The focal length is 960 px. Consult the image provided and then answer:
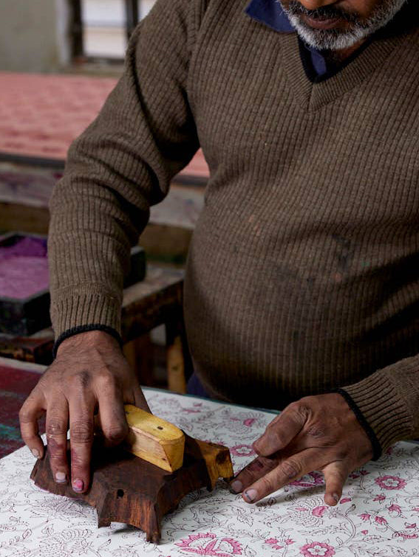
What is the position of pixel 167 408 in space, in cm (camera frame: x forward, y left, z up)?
(146, 6, -20)

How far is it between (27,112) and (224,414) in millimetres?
3449

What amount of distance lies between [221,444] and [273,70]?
584 millimetres

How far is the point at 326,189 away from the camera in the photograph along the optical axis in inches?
56.7

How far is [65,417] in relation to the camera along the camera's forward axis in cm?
122

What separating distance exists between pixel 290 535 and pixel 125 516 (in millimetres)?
193

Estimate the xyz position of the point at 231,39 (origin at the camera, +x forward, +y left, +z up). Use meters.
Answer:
(1.53, -0.04, 0.38)

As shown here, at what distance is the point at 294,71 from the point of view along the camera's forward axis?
1474 millimetres

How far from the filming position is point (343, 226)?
145 cm

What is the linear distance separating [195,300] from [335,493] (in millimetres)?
528

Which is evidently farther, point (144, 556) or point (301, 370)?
point (301, 370)

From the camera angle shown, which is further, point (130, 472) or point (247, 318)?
point (247, 318)

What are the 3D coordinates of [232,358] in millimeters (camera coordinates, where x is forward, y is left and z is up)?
(1578, -38, -130)

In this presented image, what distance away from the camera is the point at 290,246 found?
1480 millimetres

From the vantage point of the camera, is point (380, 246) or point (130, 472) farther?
point (380, 246)

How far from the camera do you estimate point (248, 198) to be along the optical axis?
4.99 ft

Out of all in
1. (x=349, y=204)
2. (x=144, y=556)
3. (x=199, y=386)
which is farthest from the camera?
(x=199, y=386)

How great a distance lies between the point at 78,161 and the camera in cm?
161

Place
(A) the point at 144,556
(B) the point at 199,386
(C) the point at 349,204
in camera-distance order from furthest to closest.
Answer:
(B) the point at 199,386 > (C) the point at 349,204 > (A) the point at 144,556

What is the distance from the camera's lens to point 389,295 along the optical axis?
4.92 ft

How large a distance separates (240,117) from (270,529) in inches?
26.1

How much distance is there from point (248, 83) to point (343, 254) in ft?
1.01

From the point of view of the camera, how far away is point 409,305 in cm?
150
